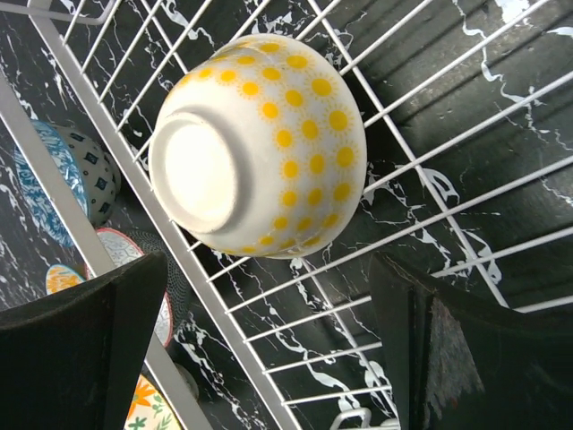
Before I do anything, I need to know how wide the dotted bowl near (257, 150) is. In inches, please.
Something like 3.9 in.
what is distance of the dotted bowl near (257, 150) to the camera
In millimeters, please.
It's 141 mm away.
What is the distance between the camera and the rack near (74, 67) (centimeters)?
25.8 cm, roughly.
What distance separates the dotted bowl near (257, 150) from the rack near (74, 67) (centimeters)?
Somewhere around 20.5 cm.
